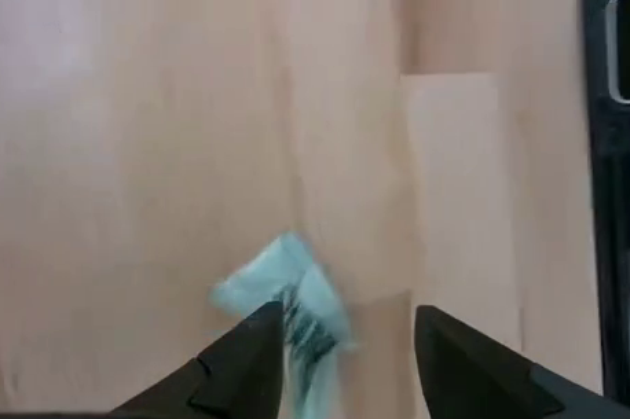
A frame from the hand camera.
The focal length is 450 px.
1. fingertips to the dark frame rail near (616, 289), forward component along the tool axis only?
Approx. 9.2 cm
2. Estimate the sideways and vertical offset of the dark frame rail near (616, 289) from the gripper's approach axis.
Right: 13.0 cm, down: 3.2 cm
